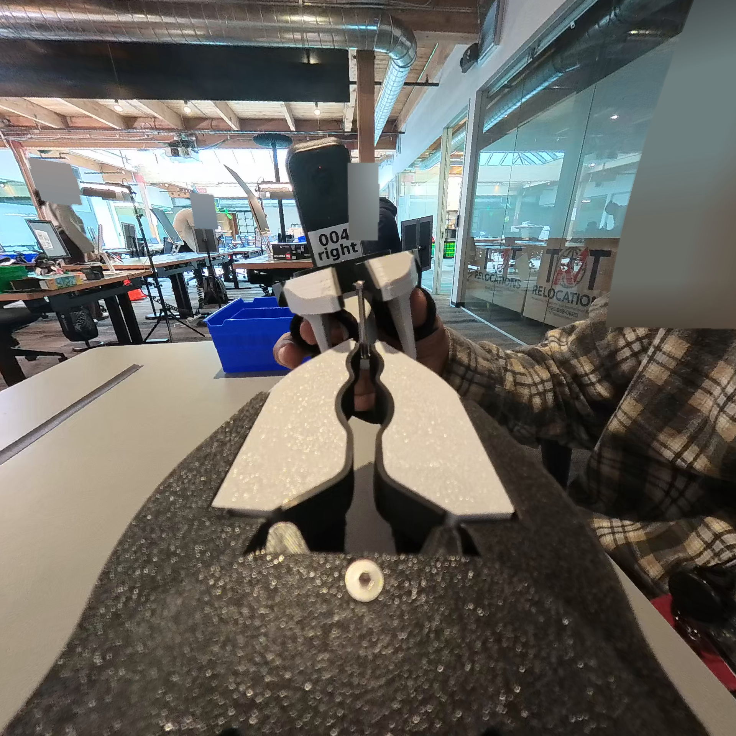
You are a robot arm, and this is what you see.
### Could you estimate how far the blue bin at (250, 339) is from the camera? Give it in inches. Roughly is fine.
21in

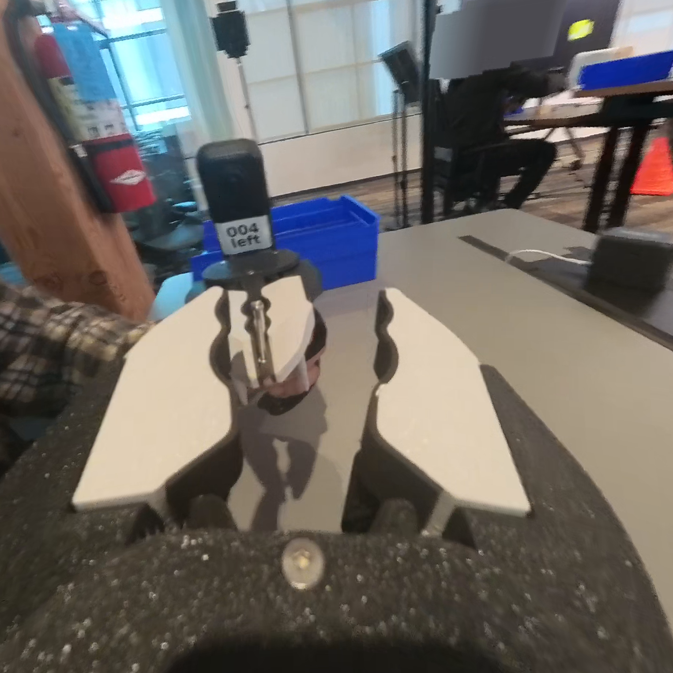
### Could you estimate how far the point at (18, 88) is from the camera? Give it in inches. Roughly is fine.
20in

